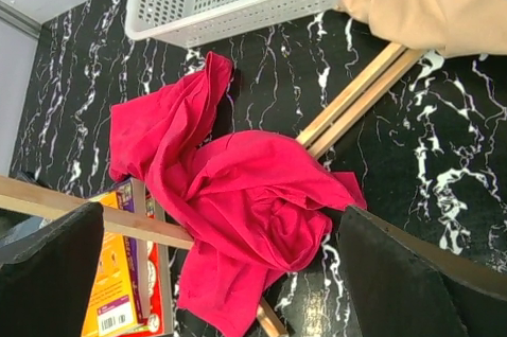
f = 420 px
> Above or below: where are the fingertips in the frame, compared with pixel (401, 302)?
Above
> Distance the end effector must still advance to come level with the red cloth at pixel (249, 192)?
0.197 m
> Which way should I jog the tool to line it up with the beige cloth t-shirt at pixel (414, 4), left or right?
Right
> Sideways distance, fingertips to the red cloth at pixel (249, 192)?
Right: 0.035 m
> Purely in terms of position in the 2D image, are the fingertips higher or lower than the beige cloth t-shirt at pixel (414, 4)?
Lower
